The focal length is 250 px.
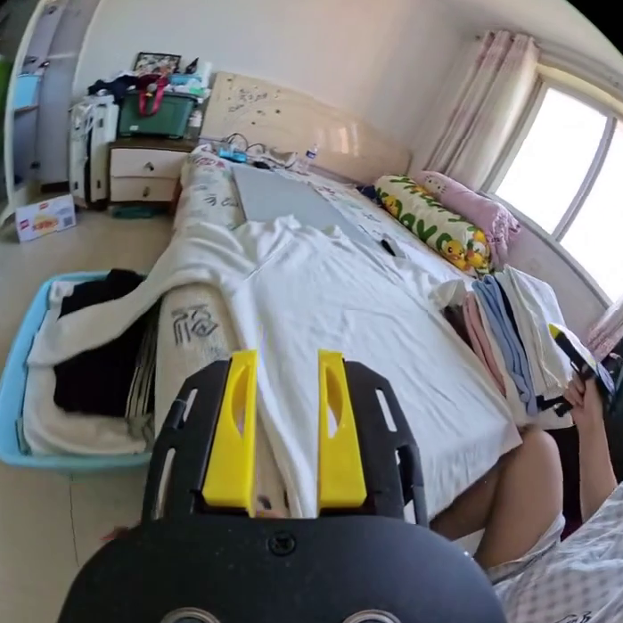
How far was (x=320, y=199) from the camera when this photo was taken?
3.492 ft

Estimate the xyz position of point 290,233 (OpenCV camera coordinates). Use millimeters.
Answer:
(-46, -177, 561)

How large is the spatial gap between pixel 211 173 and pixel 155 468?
111.3 centimetres

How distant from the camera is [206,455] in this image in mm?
63

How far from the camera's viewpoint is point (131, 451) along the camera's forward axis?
27.9 cm

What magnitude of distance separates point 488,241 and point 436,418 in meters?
1.425

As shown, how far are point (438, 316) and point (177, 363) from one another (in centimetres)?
53.7

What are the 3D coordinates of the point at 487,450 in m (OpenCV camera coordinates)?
(0.286, 0.206, 0.303)

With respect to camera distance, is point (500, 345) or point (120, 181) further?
point (120, 181)

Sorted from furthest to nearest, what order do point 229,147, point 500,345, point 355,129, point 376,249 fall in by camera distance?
point 355,129 → point 229,147 → point 376,249 → point 500,345

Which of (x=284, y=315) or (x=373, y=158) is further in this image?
(x=373, y=158)

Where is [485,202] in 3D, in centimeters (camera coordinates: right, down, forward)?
(101.4, -65.9, 121.4)

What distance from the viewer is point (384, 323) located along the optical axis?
422 mm

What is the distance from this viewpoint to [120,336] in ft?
1.237

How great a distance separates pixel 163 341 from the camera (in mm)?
280

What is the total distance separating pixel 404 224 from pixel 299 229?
111.5 centimetres

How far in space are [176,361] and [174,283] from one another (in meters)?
0.143

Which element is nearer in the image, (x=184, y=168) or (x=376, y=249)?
(x=376, y=249)

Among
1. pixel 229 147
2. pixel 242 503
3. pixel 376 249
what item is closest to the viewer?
pixel 242 503

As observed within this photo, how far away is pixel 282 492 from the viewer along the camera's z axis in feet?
0.553

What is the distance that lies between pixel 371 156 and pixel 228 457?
97.33 inches

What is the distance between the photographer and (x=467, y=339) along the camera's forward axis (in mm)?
549

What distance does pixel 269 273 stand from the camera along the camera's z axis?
0.410 metres
